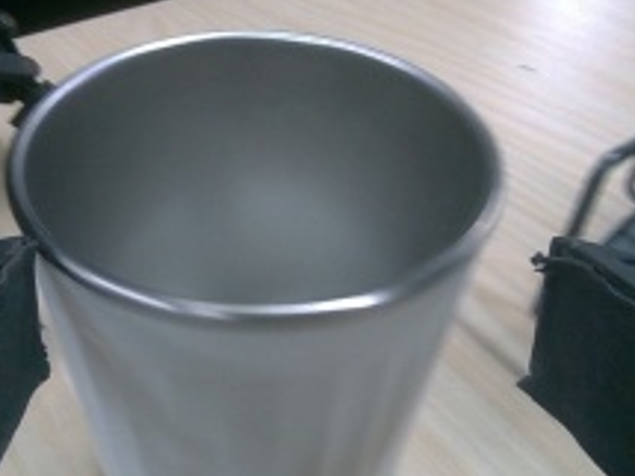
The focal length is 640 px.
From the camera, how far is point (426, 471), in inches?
Measured from the camera, point (426, 471) is 7.2 inches away.
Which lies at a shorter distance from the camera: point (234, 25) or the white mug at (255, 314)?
In the comparison between point (234, 25) and the white mug at (255, 314), the closer to the camera is the white mug at (255, 314).
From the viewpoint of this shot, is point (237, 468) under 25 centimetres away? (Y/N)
Y
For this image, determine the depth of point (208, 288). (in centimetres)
Point (208, 288) lies at roughly 17.0 centimetres from the camera.
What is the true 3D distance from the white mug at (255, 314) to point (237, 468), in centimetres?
The Euclidean distance from the white mug at (255, 314) to point (237, 468) measures 4.2 centimetres.
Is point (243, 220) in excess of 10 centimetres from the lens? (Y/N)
Y
